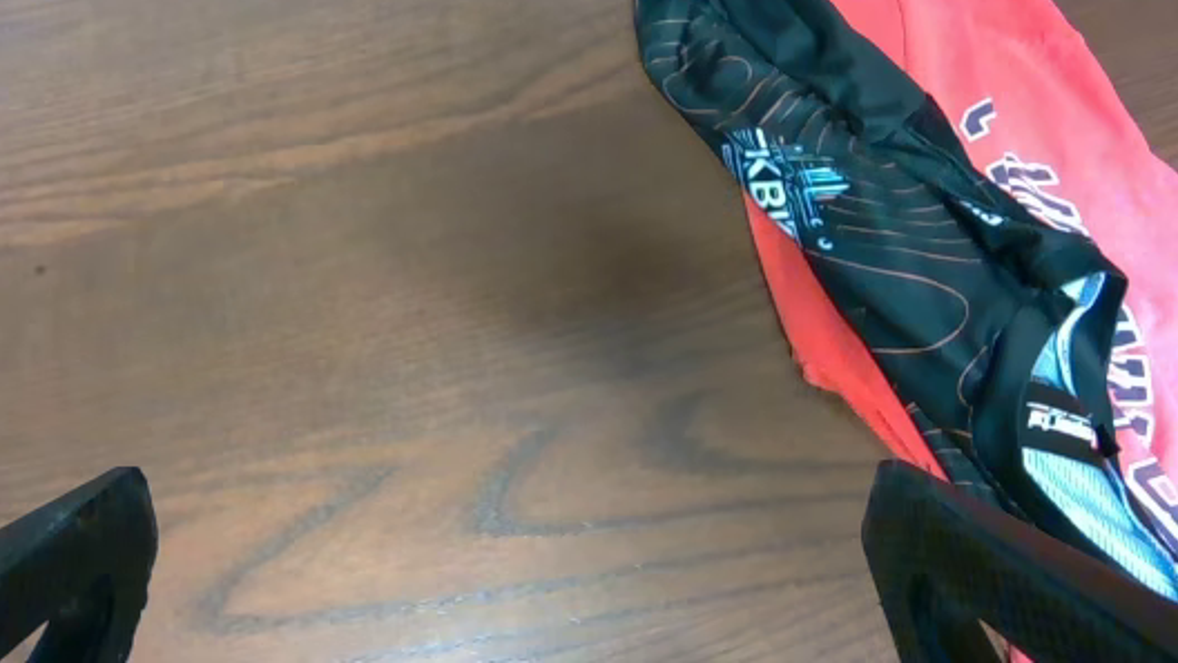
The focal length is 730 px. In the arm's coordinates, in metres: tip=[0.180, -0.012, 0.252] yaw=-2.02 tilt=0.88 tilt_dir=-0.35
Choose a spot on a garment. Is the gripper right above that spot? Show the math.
Garment: at (978, 293)
Spot straight below the gripper: (568, 578)
Offset right in the picture ~ 0.186 m
Offset up in the picture ~ 0.115 m
Picture right, in the arm's axes = (cos(yaw), sin(yaw)) = (cos(-2.02), sin(-2.02)) = (-0.434, -0.901)
Picture up, in the arm's axes = (-sin(yaw), cos(yaw)) = (0.901, -0.434)
Move = offset right * picture right + offset up * picture up = 0.186 * (-0.434, -0.901) + 0.115 * (0.901, -0.434) = (0.023, -0.217) m
Target = tip + move = (0.180, -0.012) + (0.023, -0.217) = (0.203, -0.229) m
Length of the move = sqrt(0.023**2 + (-0.217)**2) = 0.218 m
Lined up (within 0.02 m)? 0.218 >= 0.02, so no
